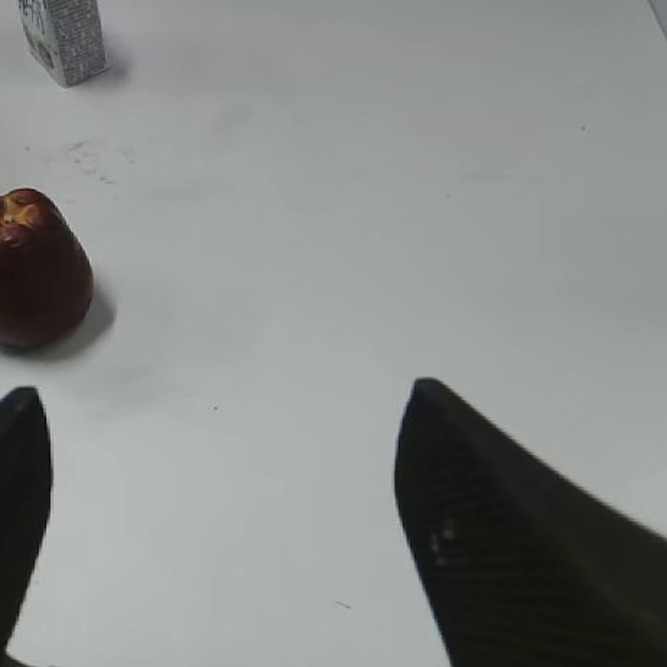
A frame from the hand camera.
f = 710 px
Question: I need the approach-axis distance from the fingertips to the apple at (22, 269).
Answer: That'd be 8.7 inches.

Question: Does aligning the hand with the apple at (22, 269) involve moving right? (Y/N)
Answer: N

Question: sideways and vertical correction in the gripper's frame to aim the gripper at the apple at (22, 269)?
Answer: You'd move 3.8 inches left and 2.3 inches down.

